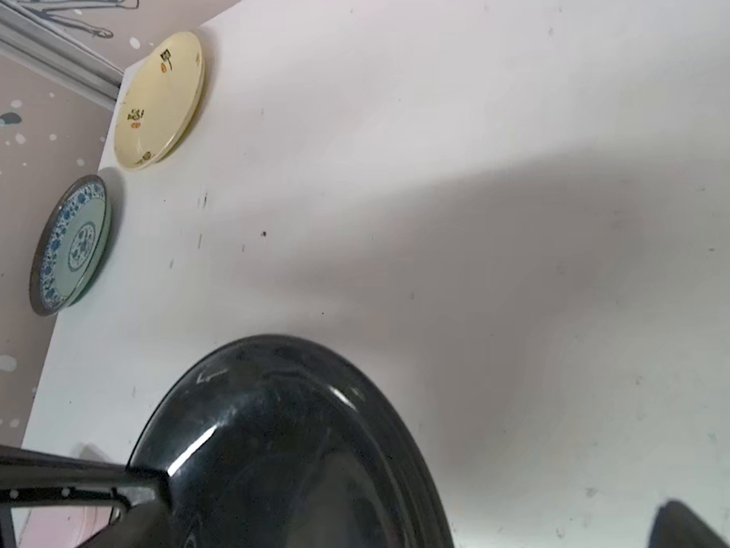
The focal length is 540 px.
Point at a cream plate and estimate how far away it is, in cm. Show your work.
Pixel: (156, 111)
Edge pixels: (129, 169), (192, 34)
Size in pixels = sqrt((192 - 129)^2 + (169 - 34)^2) = 149 px
Real size ≈ 15.0 cm
Depth = focal length * real size / size in pixels = 540 * 15.0 / 149 = 54.4 cm
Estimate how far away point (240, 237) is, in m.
0.433
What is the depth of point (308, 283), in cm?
37.4
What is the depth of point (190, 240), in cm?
47.4
